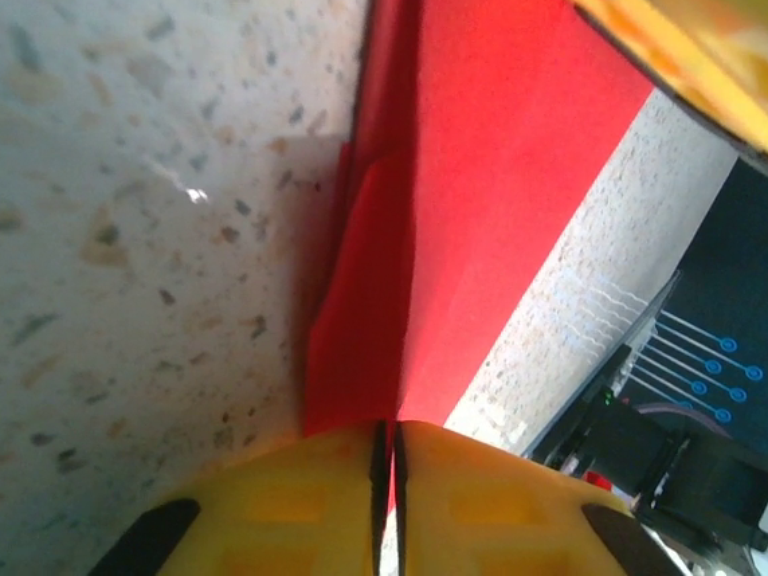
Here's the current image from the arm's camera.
how far up or down should you move the gripper, in its own frame, to line up on the red paper sheet @ x=497, y=105, in inches? Just the number. Count up as positive. 2.2
Along the viewing direction, how far away is the red paper sheet @ x=497, y=105, in inches? Just the number. 3.3
Give me the side offset to the red paper sheet @ x=497, y=105, measured from the fingertips. Answer in inches. Just the number. Use signs: + is right. 0.7
